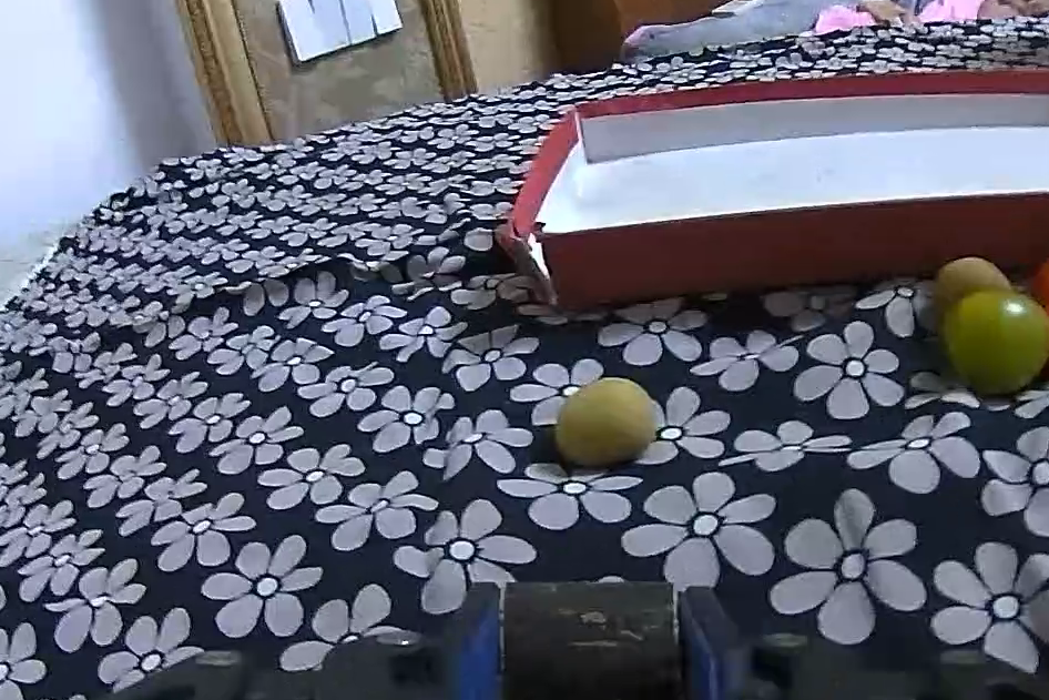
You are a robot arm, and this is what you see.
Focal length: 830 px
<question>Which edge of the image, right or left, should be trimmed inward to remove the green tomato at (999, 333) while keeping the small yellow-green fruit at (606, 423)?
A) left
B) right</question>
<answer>B</answer>
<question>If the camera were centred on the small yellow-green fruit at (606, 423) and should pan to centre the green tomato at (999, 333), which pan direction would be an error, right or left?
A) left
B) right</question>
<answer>A</answer>
